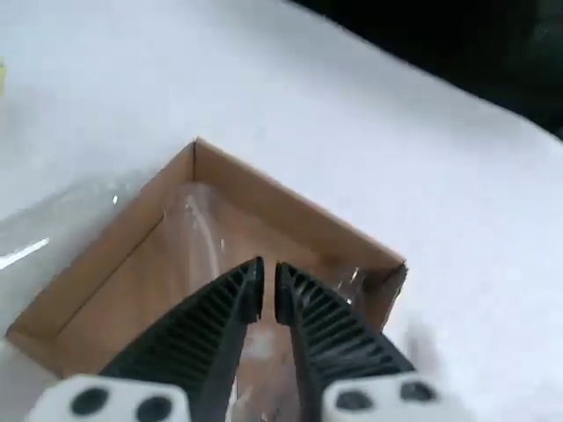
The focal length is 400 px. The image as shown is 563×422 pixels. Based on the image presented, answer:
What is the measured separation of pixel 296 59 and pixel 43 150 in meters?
0.243

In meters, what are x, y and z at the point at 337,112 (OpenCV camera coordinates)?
(0.045, -0.094, 0.374)

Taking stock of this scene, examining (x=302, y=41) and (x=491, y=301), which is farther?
(x=302, y=41)

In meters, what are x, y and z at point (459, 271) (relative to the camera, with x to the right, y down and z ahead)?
(0.134, 0.047, 0.313)

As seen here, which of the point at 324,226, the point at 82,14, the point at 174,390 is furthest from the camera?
the point at 82,14

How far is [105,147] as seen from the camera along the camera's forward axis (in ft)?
0.991

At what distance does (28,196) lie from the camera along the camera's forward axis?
271mm

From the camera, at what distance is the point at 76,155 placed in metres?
0.294

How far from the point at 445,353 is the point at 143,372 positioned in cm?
24.9

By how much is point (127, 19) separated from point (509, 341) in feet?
1.407

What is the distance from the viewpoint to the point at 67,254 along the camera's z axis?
0.842 ft

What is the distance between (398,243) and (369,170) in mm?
72

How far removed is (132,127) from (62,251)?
0.113 m

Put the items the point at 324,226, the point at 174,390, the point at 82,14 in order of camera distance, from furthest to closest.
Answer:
the point at 82,14, the point at 324,226, the point at 174,390

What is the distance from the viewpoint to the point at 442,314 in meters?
0.291

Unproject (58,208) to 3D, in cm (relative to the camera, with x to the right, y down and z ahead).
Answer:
(-15.7, -0.2, 27.1)

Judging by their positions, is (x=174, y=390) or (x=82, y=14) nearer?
(x=174, y=390)

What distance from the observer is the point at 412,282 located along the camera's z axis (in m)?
0.299

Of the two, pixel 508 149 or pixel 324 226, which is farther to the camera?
pixel 508 149

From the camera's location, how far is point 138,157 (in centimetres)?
30.3

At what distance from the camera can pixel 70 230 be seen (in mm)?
265

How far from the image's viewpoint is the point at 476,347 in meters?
0.284

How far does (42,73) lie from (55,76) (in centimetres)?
1.1
